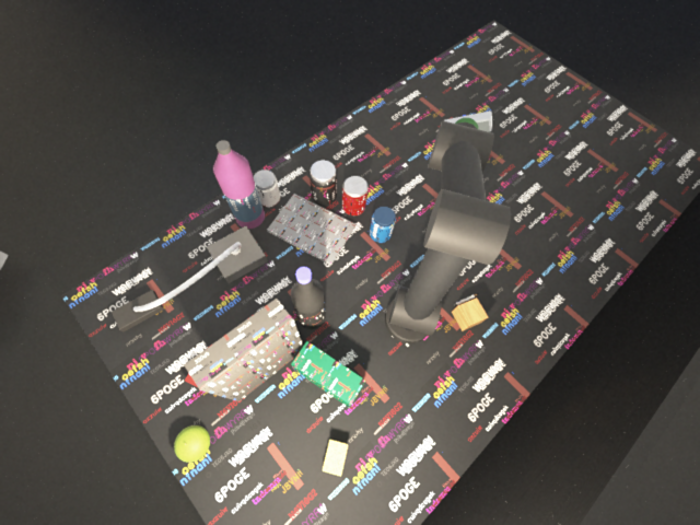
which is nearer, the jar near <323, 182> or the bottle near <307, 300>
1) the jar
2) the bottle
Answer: 2) the bottle
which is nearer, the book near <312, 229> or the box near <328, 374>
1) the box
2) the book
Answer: 1) the box
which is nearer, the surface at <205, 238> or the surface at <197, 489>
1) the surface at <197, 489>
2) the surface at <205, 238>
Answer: 1) the surface at <197, 489>
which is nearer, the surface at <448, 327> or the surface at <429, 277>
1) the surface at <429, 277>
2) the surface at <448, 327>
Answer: 1) the surface at <429, 277>
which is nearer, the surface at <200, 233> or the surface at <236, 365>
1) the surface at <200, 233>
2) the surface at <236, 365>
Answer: 2) the surface at <236, 365>
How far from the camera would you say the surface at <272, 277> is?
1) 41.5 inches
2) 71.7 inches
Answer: 1) 41.5 inches
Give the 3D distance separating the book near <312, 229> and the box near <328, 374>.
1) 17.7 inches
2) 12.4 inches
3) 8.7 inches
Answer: 1) 17.7 inches
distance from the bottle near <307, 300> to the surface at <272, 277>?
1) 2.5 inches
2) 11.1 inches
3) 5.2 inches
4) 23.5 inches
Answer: 2) 11.1 inches
